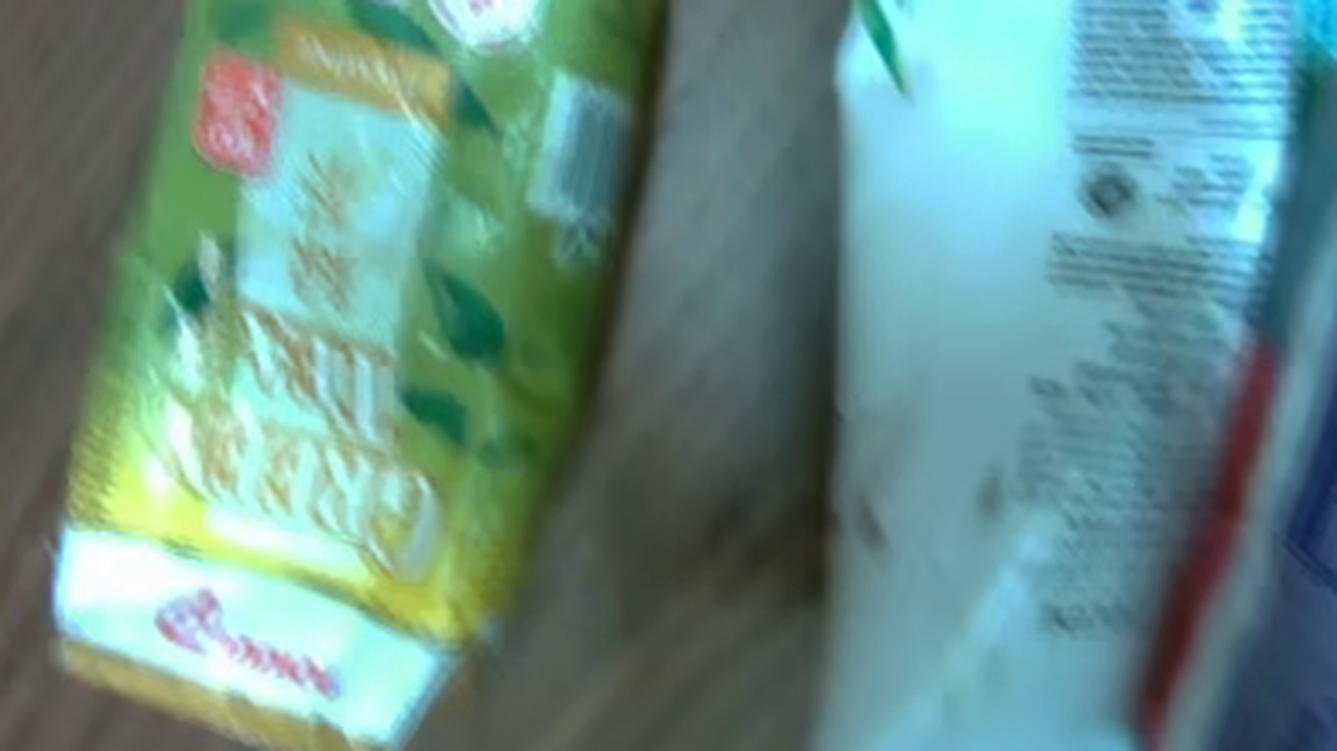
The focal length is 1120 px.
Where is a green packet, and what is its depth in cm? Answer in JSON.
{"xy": [365, 262], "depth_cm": 15.8}
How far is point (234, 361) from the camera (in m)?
0.164
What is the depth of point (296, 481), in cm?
16.7
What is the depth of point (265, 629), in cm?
16.8
